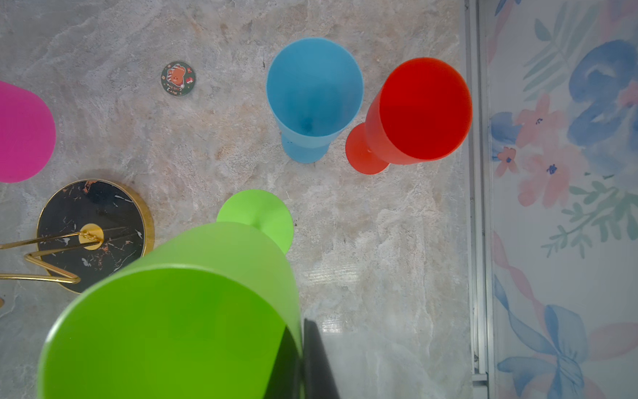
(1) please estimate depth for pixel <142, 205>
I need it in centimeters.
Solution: Roughly 34.4 cm from the viewpoint.
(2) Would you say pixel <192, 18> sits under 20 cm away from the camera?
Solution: no
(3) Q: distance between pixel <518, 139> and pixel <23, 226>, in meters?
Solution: Roughly 0.753 m in a straight line.
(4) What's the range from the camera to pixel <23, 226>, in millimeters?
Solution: 333 mm, roughly.
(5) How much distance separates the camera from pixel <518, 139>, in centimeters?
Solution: It's 39.1 cm away.
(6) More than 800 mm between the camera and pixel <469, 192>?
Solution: no
